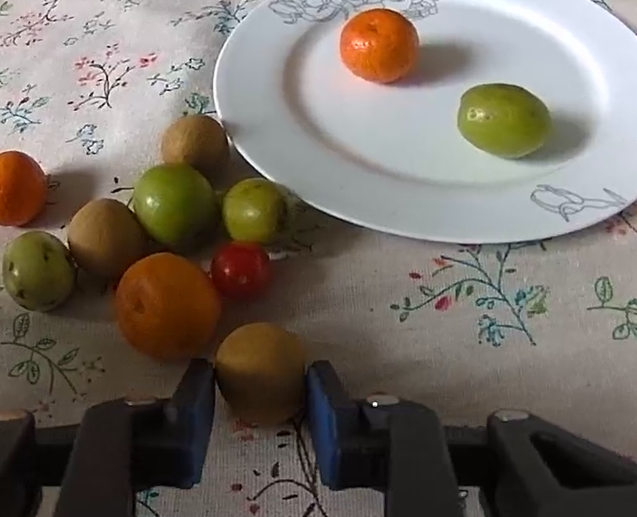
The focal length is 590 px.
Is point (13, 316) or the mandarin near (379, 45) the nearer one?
point (13, 316)
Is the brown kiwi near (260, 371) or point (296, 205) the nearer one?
the brown kiwi near (260, 371)
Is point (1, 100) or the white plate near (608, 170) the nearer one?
the white plate near (608, 170)
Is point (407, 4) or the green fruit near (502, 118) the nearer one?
the green fruit near (502, 118)
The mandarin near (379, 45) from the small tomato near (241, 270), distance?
11.8 cm
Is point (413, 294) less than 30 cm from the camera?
yes
